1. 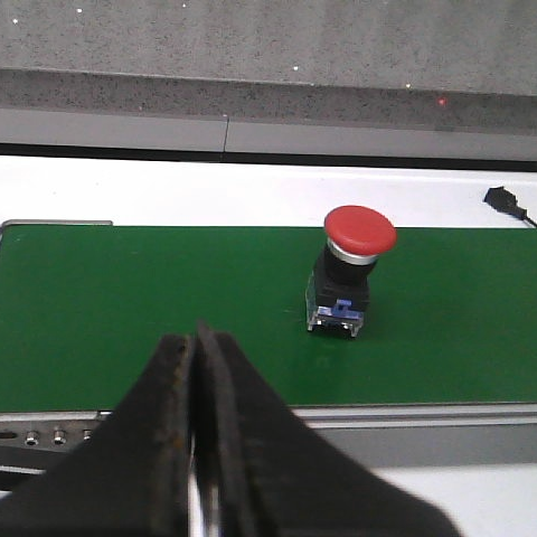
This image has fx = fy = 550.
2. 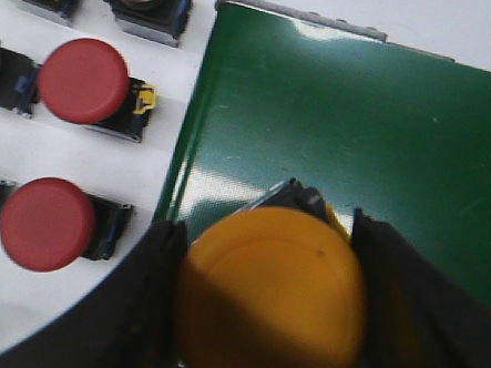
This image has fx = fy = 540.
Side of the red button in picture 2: left.
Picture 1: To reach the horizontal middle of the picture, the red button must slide left.
